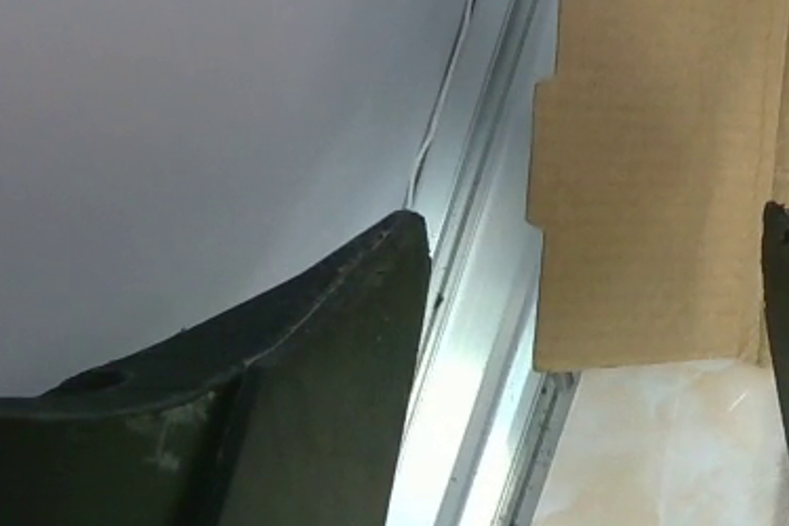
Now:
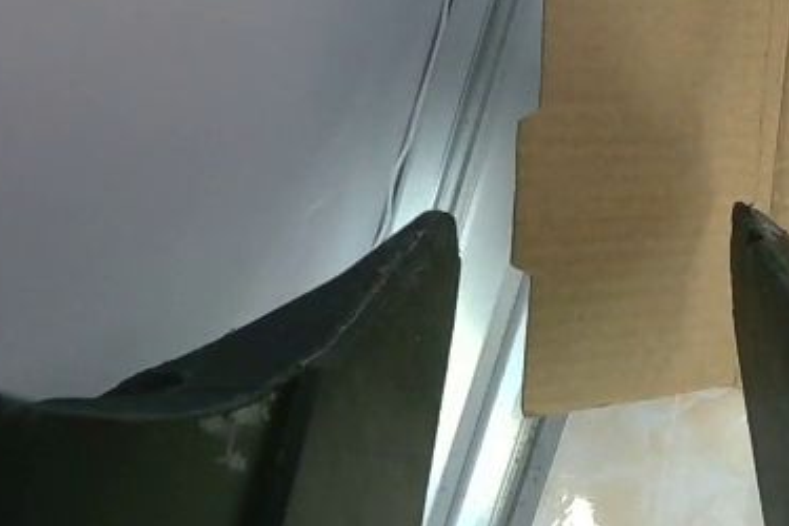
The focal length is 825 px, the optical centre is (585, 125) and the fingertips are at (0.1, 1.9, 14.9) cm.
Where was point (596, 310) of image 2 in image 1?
[605, 272]
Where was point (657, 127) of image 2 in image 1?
[666, 98]
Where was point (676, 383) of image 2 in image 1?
[681, 350]
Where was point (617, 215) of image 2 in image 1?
[626, 180]
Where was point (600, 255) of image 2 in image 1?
[610, 218]
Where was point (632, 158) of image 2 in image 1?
[641, 126]
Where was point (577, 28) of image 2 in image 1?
[591, 0]
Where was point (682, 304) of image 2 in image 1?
[688, 271]
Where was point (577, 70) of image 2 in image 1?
[591, 39]
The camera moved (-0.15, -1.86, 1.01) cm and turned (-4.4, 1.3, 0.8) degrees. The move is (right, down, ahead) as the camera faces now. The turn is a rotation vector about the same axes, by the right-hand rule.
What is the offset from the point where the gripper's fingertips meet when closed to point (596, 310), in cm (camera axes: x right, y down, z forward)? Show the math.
Match in image 1: (605, 272)
Lens distortion: small
Without the rotation = (605, 272) rotated by (4.4, -1.3, -0.8) degrees = (588, 207)
Parallax in y = 207 − 310 = -103 px
Pixels from centre = 207 − 125 = 82 px
Depth = (focal length × move down − pixels from centre × move ahead) ÷ parallax = (825 × (-1.86) − 82 × 1.01) ÷ (-103) = (-1534.5 − 82.82) ÷ (-103) = -1617.32 ÷ (-103) = 15.7 cm
Right of the camera = (x − centre x) × depth ÷ focal length = (596 − 585) × 15.7 ÷ 825 = 0.2 cm
Down from the camera = (y − centre y) × depth ÷ focal length = (310 − 125) × 15.7 ÷ 825 = 3.5 cm
Offset = (right, down, depth) − fingertips = (0.2, 3.5, 15.7) − (0.1, 1.9, 14.9) = (0.1, 1.6, 0.8) cm
Between the fingers? maybe
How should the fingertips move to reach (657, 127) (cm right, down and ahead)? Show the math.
Match in image 1: (666, 98)
Lens distortion: small
Without the rotation = (666, 98) rotated by (4.4, -1.3, -0.8) degrees = (647, 33)
Parallax in y = 33 − 127 = -94 px
Pixels from centre = 33 − 125 = -92 px
Depth = (focal length × move down − pixels from centre × move ahead) ÷ parallax = (825 × (-1.86) − (-92) × 1.01) ÷ (-94) = (-1534.5 − (-92.92)) ÷ (-94) = -1441.58 ÷ (-94) = 15.3 cm
Right of the camera = (x − centre x) × depth ÷ focal length = (657 − 585) × 15.3 ÷ 825 = 1.3 cm
Down from the camera = (y − centre y) × depth ÷ focal length = (127 − 125) × 15.3 ÷ 825 = 0.0 cm
Offset = (right, down, depth) − fingertips = (1.3, 0.0, 15.3) − (0.1, 1.9, 14.9) = (1.2, -1.9, 0.4) cm
Between the fingers? no
